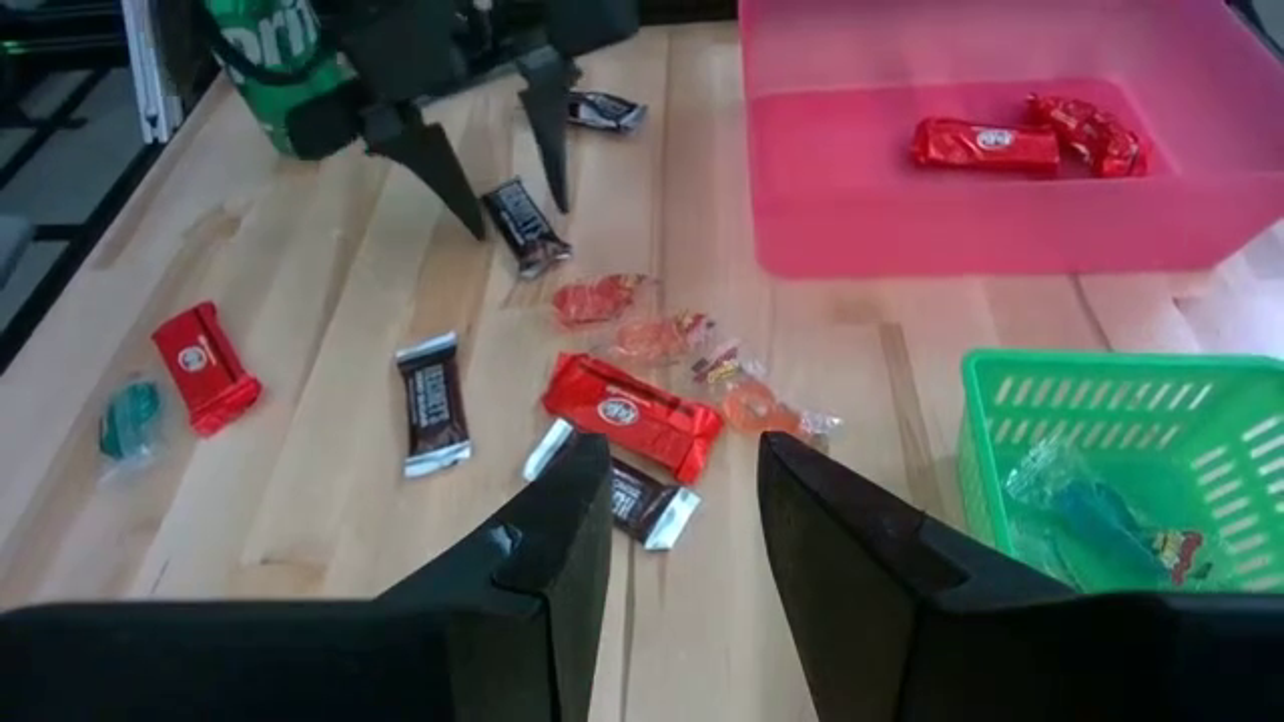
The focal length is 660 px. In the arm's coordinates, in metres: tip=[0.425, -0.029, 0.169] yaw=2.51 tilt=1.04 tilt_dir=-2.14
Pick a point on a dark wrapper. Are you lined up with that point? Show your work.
Dark wrapper: at (426, 362)
Going straight down, the gripper lands at: (718, 696)
Gap right in the picture ≈ -0.138 m
Gap up in the picture ≈ 0.157 m
Picture right, in the arm's axes = (cos(yaw), sin(yaw)) = (cos(2.51), sin(2.51)) = (-0.807, 0.590)
Picture up, in the arm's axes = (-sin(yaw), cos(yaw)) = (-0.590, -0.807)
Move = gap right · picture right + gap up · picture up = -0.138 · (-0.807, 0.590) + 0.157 · (-0.590, -0.807) = (0.019, -0.208) m
New position = tip + move = (0.425, -0.029) + (0.019, -0.208) = (0.444, -0.237) m
Length of the move = √(0.019² + (-0.208)²) = 0.209 m
Lined up (within 0.02 m)? 0.209 ≥ 0.02, so no
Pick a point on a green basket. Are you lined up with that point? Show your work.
Green basket: at (1170, 420)
Going straight down, the gripper lands at: (718, 696)
Gap right in the picture ≈ 0.184 m
Gap up in the picture ≈ 0.087 m
Picture right, in the arm's axes = (cos(yaw), sin(yaw)) = (cos(2.51), sin(2.51)) = (-0.807, 0.590)
Picture up, in the arm's axes = (-sin(yaw), cos(yaw)) = (-0.590, -0.807)
Move = gap right · picture right + gap up · picture up = 0.184 · (-0.807, 0.590) + 0.087 · (-0.590, -0.807) = (-0.200, 0.038) m
New position = tip + move = (0.425, -0.029) + (-0.200, 0.038) = (0.225, 0.009) m
Length of the move = √((-0.200)² + 0.038²) = 0.204 m
Lined up (within 0.02 m)? 0.204 ≥ 0.02, so no
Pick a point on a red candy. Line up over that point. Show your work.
Red candy: at (667, 428)
Going straight down, the gripper lands at: (718, 696)
Gap right in the picture ≈ -0.015 m
Gap up in the picture ≈ 0.105 m
Picture right, in the arm's axes = (cos(yaw), sin(yaw)) = (cos(2.51), sin(2.51)) = (-0.807, 0.590)
Picture up, in the arm's axes = (-sin(yaw), cos(yaw)) = (-0.590, -0.807)
Move = gap right · picture right + gap up · picture up = -0.015 · (-0.807, 0.590) + 0.105 · (-0.590, -0.807) = (-0.050, -0.094) m
New position = tip + move = (0.425, -0.029) + (-0.050, -0.094) = (0.375, -0.123) m
Length of the move = √((-0.050)² + (-0.094)²) = 0.106 m
Lined up before moving (within 0.02 m)? 0.106 ≥ 0.02, so no
